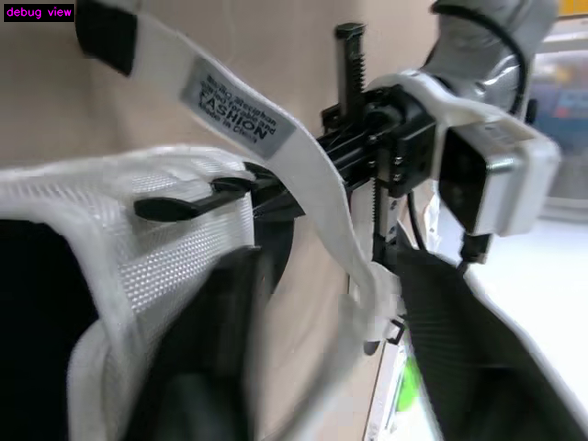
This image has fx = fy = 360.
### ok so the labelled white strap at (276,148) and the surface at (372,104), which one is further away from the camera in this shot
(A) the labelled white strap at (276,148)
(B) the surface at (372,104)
(B) the surface at (372,104)

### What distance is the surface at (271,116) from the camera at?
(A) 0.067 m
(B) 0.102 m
(B) 0.102 m

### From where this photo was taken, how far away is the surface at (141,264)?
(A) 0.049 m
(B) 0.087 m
(B) 0.087 m

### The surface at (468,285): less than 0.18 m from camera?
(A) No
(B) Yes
(B) Yes

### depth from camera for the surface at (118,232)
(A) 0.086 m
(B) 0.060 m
(A) 0.086 m

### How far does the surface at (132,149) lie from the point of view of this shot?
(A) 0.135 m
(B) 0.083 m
(A) 0.135 m

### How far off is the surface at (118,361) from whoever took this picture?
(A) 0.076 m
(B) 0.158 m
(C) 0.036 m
(A) 0.076 m

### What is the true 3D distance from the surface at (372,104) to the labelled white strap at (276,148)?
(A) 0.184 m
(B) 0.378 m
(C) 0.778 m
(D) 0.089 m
(D) 0.089 m

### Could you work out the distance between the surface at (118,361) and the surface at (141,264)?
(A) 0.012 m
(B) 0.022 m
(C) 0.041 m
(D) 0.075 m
(B) 0.022 m

